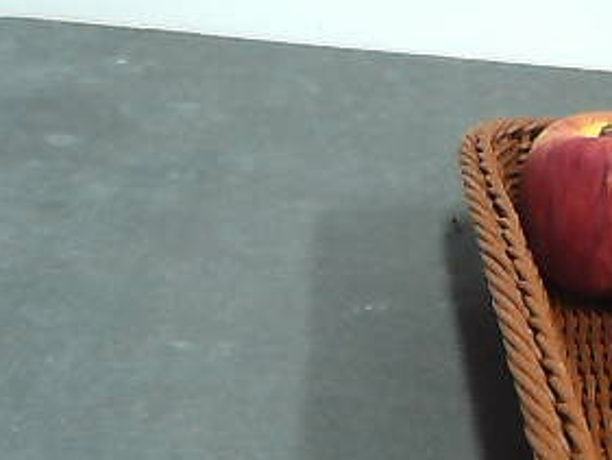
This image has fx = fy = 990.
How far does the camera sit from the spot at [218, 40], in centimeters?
72 cm
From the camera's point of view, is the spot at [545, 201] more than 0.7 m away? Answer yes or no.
no
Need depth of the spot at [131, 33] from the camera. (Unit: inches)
28 in
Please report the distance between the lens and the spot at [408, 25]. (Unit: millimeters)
717 mm
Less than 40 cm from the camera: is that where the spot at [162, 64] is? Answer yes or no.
no
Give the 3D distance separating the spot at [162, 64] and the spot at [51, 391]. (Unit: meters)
0.36 m
